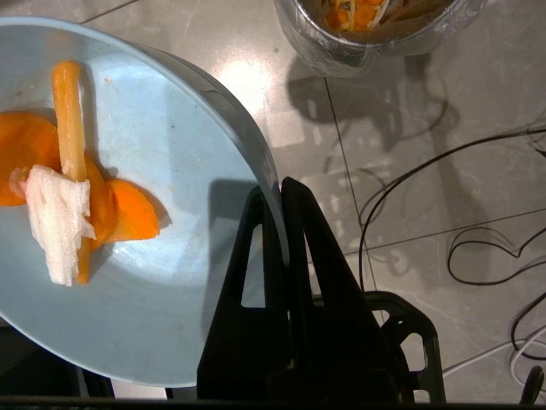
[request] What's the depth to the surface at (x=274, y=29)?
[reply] 26.5 in.
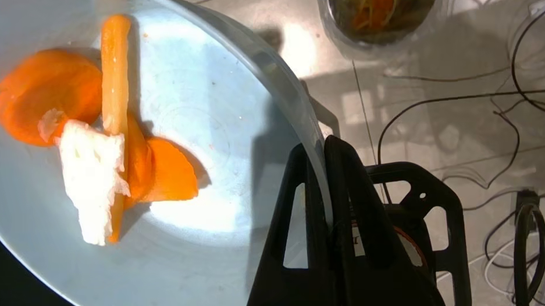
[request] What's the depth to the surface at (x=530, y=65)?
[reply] 37.2 in.
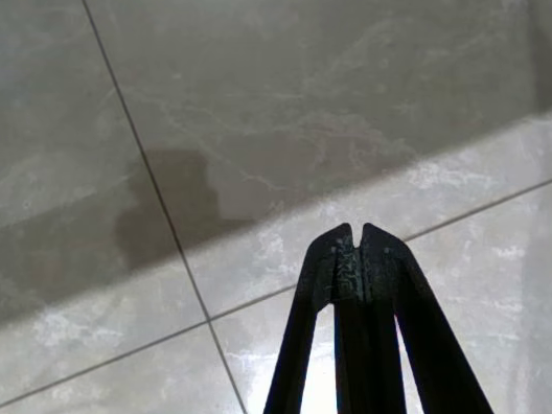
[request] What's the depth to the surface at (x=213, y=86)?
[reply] 32.2 in.
